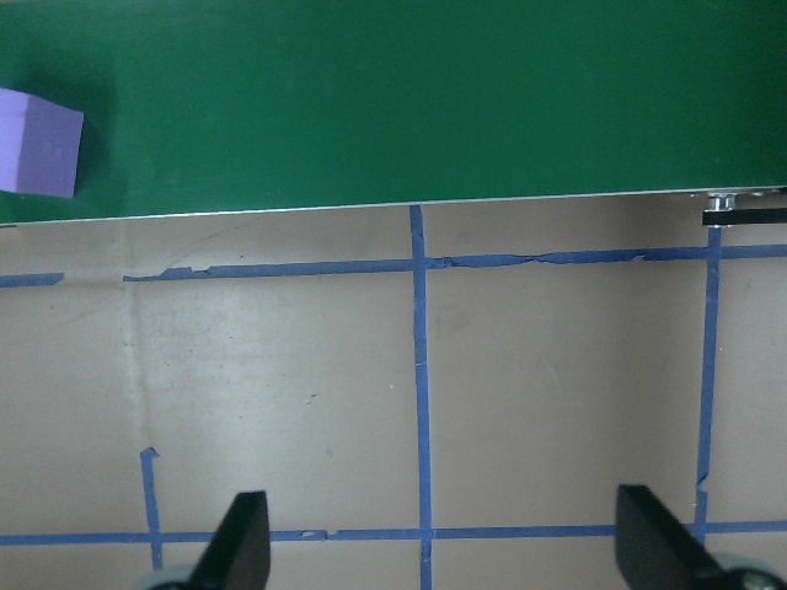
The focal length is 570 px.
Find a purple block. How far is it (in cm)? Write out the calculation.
Position in the image: (39, 129)
Edge pixels: (33, 192), (42, 99)
Apparent span = sqrt((42 - 33)^2 + (192 - 99)^2) = 93 px
Actual span: about 5.9 cm
Distance from the camera = focal length * actual span / apparent span = 570 * 5.9 / 93 = 36.2 cm
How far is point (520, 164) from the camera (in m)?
0.39
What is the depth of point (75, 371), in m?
0.50
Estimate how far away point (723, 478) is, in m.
0.49
